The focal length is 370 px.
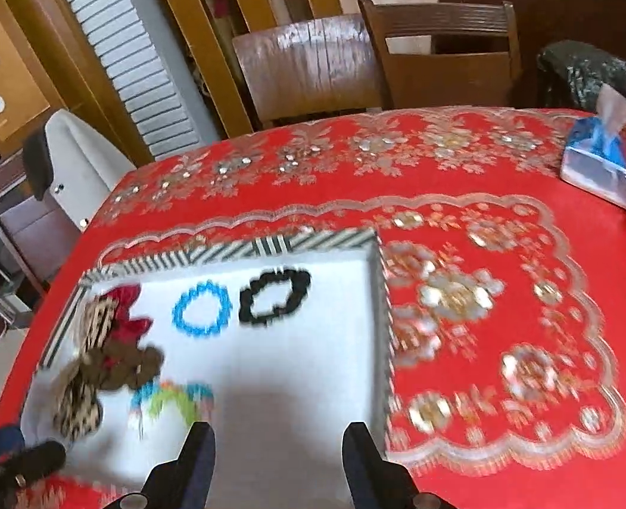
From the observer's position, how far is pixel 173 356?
0.968 feet

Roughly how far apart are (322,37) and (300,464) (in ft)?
3.087

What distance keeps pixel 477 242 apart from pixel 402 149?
196 millimetres

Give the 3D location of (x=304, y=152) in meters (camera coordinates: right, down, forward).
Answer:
(-0.010, -0.148, 0.515)

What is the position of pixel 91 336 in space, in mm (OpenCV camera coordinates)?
(-204, 68, 290)

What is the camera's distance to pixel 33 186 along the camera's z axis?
0.740 metres

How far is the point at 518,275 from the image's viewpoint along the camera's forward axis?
0.952 ft

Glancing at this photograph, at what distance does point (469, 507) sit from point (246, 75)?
1025mm

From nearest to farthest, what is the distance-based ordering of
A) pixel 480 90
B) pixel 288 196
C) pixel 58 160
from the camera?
1. pixel 288 196
2. pixel 58 160
3. pixel 480 90

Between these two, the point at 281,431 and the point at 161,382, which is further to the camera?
the point at 161,382

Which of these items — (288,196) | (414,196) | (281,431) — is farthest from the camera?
(288,196)

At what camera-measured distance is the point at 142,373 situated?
269 mm

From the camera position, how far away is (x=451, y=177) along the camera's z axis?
40.8 cm

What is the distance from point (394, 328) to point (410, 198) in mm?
171

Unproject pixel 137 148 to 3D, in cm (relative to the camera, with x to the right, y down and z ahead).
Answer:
(-55.7, -37.8, 108.9)

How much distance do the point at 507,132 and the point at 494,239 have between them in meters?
0.257

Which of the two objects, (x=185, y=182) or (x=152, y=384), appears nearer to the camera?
(x=152, y=384)

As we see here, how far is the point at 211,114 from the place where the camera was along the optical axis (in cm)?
122.1

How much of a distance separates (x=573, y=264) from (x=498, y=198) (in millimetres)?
113

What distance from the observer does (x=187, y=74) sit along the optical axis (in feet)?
3.520

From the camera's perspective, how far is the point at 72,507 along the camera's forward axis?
0.660ft

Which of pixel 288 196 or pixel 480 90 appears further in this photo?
pixel 480 90

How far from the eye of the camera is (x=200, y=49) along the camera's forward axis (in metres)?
0.901
